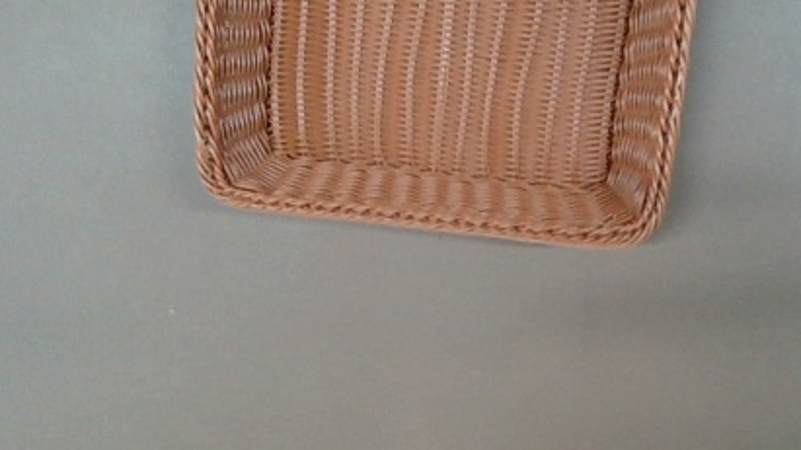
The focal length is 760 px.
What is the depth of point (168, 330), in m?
0.640
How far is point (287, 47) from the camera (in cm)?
58.7
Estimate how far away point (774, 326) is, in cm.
62.7
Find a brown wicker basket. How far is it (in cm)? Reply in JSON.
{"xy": [437, 47], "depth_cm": 58.5}
